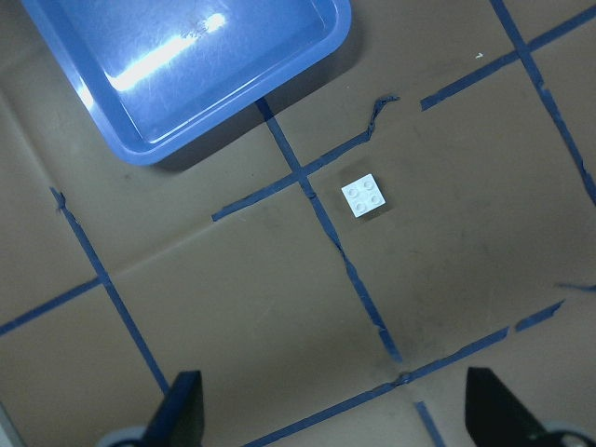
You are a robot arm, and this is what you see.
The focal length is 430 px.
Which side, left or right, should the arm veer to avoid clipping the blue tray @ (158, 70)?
Right.
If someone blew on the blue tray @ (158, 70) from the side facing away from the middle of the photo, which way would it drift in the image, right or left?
Right.
